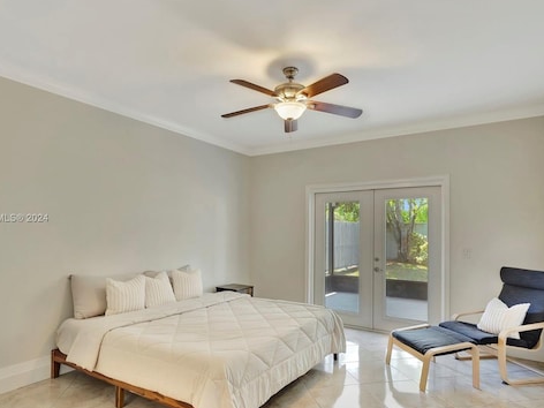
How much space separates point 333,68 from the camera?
290 centimetres

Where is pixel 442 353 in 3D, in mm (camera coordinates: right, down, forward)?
(1434, 1262, 2912)

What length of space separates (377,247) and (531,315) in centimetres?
183

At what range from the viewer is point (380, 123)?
4.42 metres

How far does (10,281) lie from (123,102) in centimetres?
201

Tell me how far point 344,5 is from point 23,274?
127 inches

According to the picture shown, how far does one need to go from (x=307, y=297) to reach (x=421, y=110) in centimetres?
295

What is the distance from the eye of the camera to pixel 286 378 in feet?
8.69

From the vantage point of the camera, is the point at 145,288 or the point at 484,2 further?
the point at 145,288

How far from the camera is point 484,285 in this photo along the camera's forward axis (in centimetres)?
395

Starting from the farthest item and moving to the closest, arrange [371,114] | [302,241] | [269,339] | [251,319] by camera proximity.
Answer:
[302,241] > [371,114] > [251,319] > [269,339]

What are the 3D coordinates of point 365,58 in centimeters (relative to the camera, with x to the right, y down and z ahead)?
(72, -112, 275)

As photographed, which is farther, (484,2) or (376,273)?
(376,273)

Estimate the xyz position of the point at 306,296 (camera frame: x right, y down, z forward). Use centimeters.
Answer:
(51, 139, 517)

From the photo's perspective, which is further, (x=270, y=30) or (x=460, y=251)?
(x=460, y=251)

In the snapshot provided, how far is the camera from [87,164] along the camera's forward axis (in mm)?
3530

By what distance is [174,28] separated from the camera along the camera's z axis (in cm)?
235

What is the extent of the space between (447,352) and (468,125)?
261 cm

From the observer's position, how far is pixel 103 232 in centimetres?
362

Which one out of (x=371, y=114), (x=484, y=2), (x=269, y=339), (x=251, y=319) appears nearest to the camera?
(x=484, y=2)

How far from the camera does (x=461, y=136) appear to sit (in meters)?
4.19

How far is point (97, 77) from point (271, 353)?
2768 mm

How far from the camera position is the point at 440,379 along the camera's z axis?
3.14 metres
